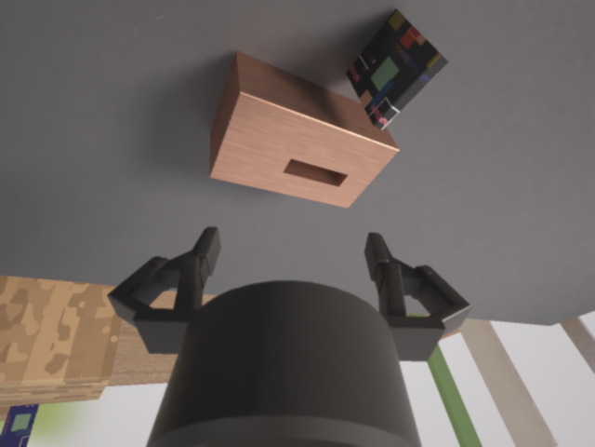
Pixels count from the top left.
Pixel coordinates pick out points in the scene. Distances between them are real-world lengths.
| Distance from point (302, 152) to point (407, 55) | 88 millimeters |
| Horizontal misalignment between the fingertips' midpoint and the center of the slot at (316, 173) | 43 millimeters |
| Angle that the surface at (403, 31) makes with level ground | 90 degrees |
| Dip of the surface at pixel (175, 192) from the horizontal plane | 0 degrees |
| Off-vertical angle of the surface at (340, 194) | 90 degrees |
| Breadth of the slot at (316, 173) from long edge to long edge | 15 millimeters |
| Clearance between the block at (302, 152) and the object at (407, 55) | 15 millimeters |
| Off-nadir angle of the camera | 54 degrees |
